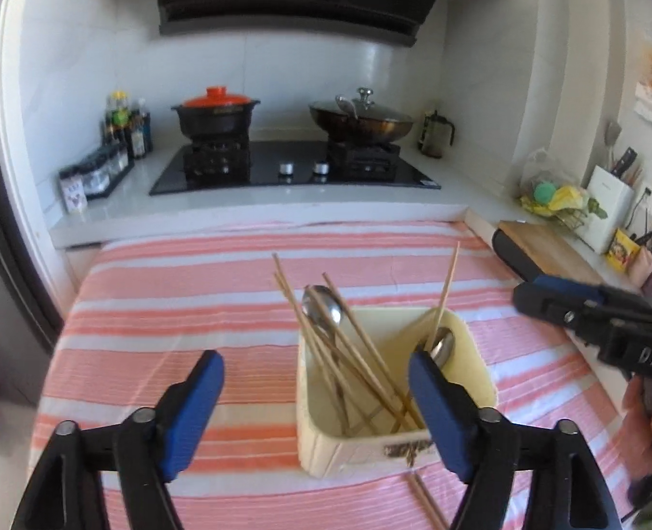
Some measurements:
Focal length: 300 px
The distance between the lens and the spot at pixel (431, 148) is 1078 millimetres.
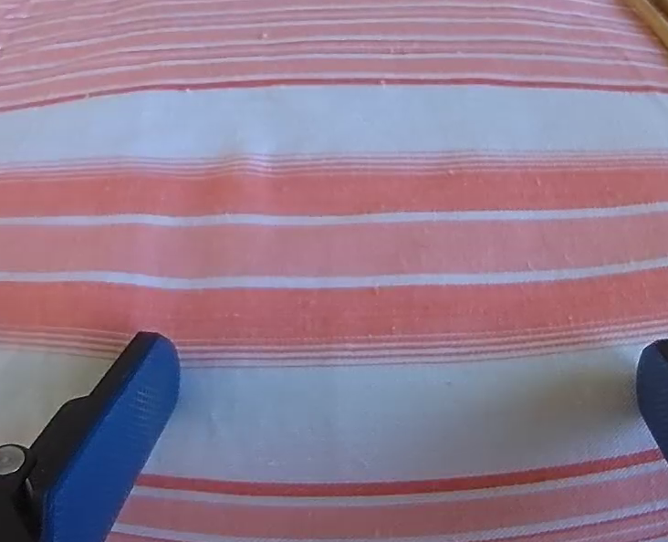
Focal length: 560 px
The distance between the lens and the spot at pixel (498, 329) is 118 millimetres.
